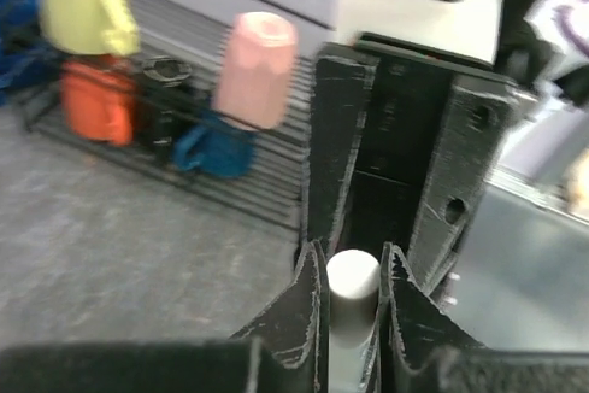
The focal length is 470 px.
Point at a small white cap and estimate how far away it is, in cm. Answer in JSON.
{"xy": [353, 268], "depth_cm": 12.0}
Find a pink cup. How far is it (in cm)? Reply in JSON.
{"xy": [259, 56], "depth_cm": 47.8}
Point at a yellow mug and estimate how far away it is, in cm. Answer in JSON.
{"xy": [86, 19], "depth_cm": 49.9}
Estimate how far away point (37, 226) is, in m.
0.54
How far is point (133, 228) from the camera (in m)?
0.57
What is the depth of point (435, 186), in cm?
16.0
